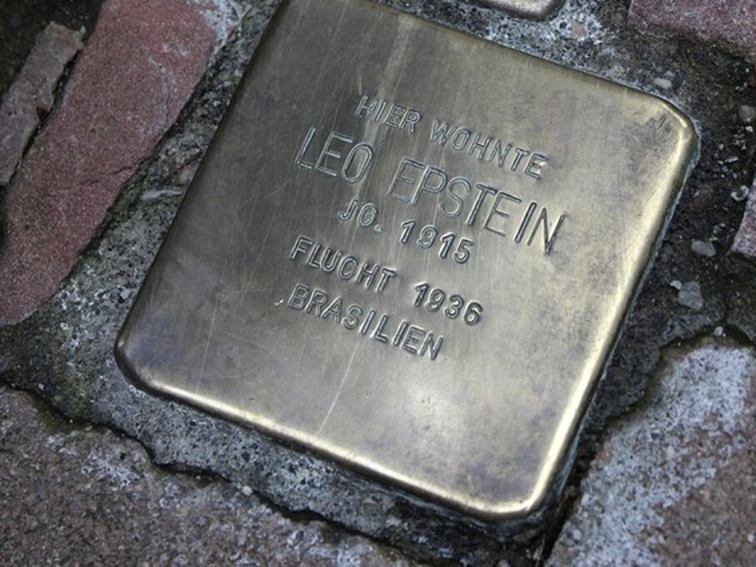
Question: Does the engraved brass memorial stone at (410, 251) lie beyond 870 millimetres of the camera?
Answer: No.

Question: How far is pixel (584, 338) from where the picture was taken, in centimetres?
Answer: 38.2 centimetres.

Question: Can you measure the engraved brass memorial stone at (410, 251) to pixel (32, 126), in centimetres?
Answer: 9.8 centimetres.

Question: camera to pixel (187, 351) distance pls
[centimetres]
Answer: 39.3 centimetres.

